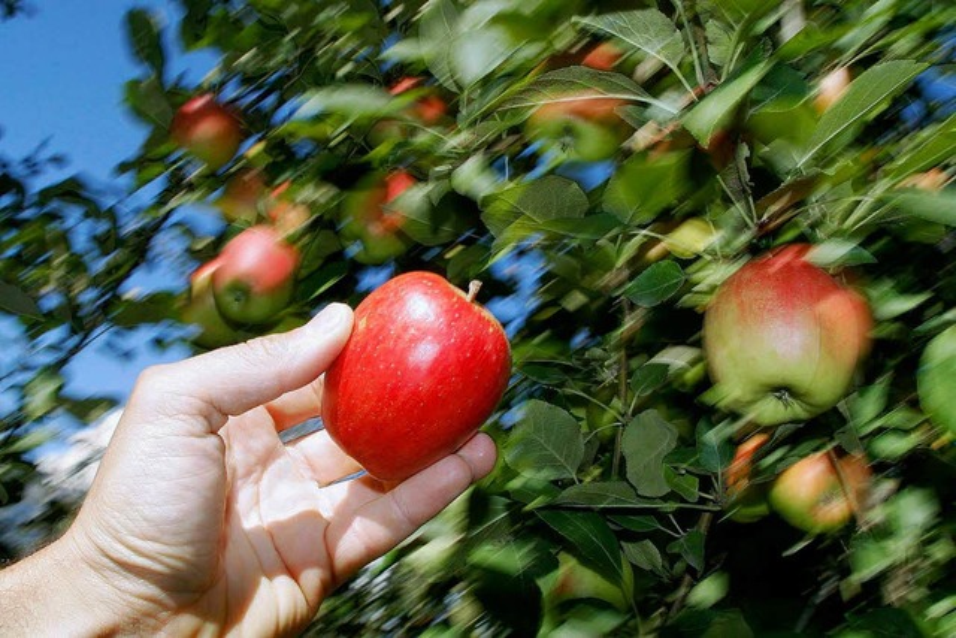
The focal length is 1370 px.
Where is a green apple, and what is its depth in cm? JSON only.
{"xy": [783, 338], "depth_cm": 50.2}
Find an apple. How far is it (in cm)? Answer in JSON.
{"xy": [414, 375], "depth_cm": 52.9}
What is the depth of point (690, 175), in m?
0.45
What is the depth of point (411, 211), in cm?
55.7
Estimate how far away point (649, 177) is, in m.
0.44
